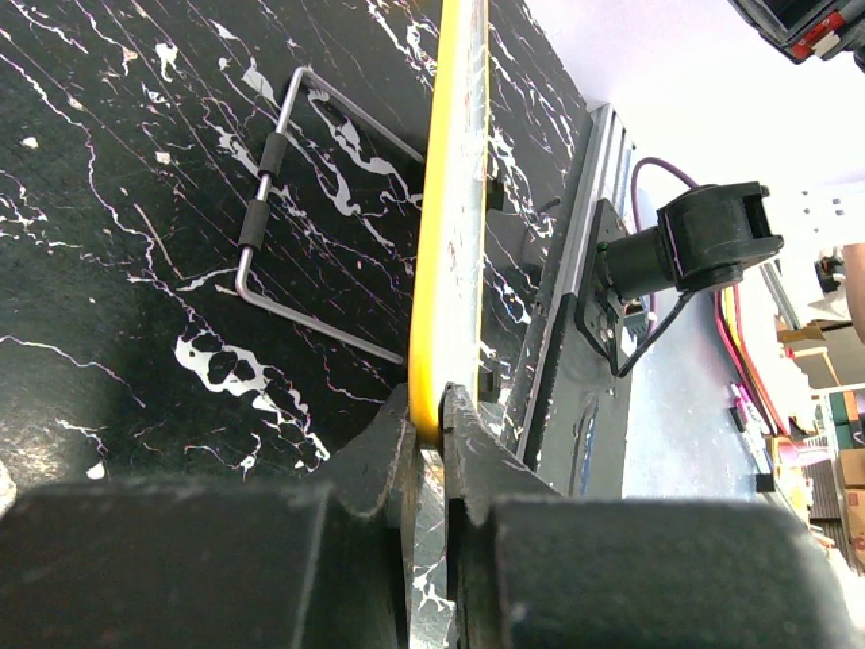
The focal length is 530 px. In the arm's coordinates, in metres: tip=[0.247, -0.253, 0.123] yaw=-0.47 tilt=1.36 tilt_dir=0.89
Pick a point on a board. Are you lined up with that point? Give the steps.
Board: pixel (446, 296)
Where the gripper would land if lowered straight down: (237, 450)
Error right in the picture ≈ -0.021 m, after correcting for the viewing angle (in raw pixels, the point is right of the landing spot)
Error up in the picture ≈ 0.014 m
Picture right, in the arm's axes = (cos(yaw), sin(yaw)) = (cos(-0.47), sin(-0.47)) = (0.892, -0.453)
Picture up, in the arm's axes = (-sin(yaw), cos(yaw)) = (0.453, 0.892)
Move = error right × picture right + error up × picture up = -0.021 × (0.892, -0.453) + 0.014 × (0.453, 0.892) = (-0.012, 0.022) m
Target = tip + move = (0.247, -0.253) + (-0.012, 0.022) = (0.235, -0.231) m
Distance to move = √((-0.012)² + 0.022²) = 0.025 m
Lined up (within 0.02 m)? 0.025 ≥ 0.02, so no
